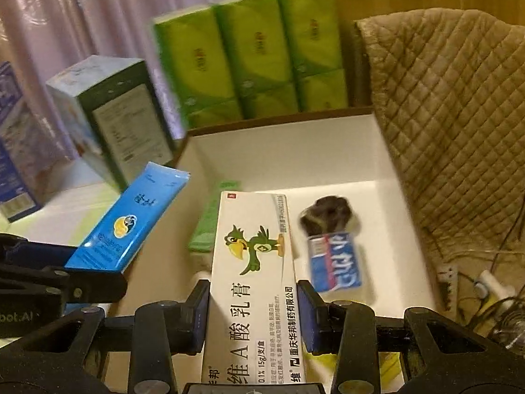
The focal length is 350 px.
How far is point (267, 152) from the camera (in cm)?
46.5
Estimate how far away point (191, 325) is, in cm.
10.2
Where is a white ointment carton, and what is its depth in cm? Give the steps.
Position in the image: (252, 288)
Edges: (210, 288), (295, 288)
Apparent size = 295 - 210 = 85 px
Actual size ≈ 3.3 cm
Depth = focal length * actual size / apparent size = 350 * 3.3 / 85 = 13.6 cm
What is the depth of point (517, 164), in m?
0.581
